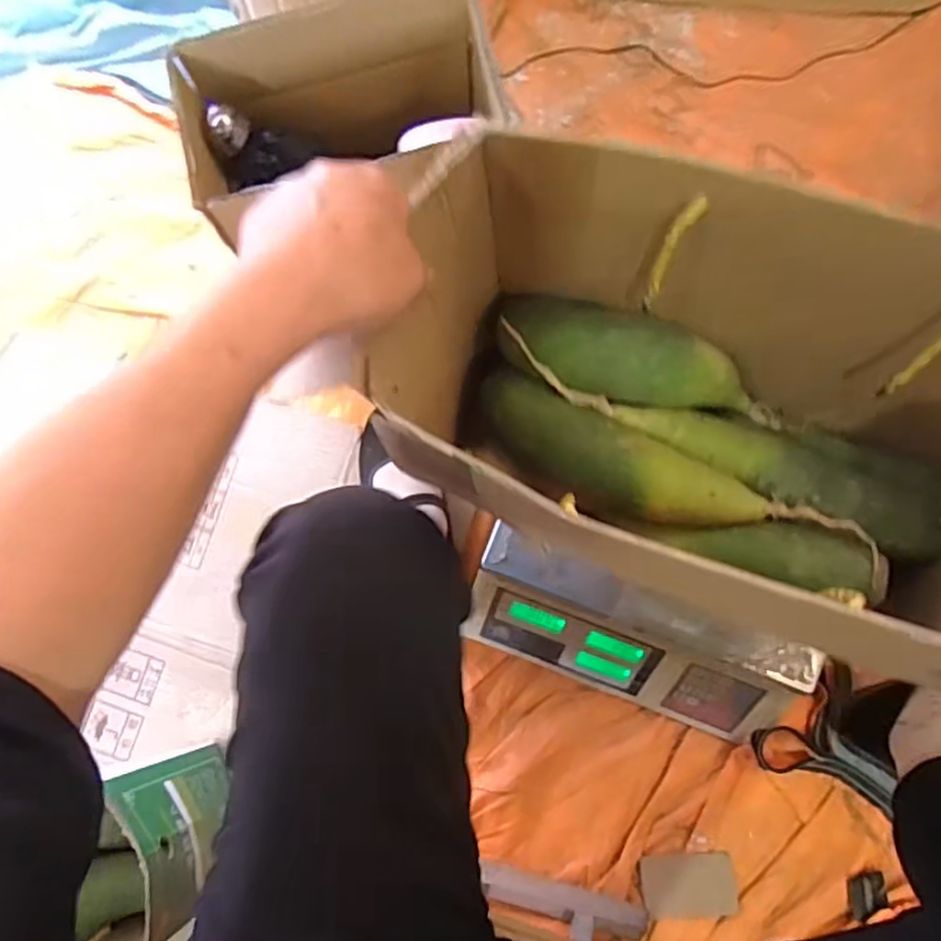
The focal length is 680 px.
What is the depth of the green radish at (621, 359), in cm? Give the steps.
Edge pixels: (496, 332), (740, 380)
Physical size ≈ 16.8 cm
Size in the image = √((740 − 496)² + (380 − 332)²) = 249 px
Depth = focal length × physical size ÷ size in the image = 680 × 16.8 ÷ 249 = 45.9 cm
